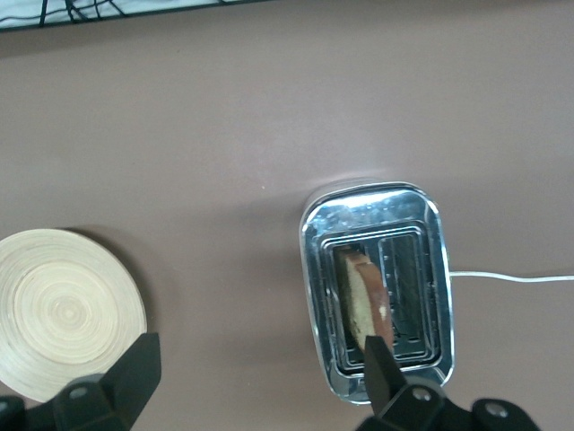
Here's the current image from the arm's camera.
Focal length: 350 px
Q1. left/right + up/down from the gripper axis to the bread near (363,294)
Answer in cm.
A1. 8.5 cm right, 3.6 cm down

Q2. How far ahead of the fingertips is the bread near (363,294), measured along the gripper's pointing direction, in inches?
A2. 6.7 in

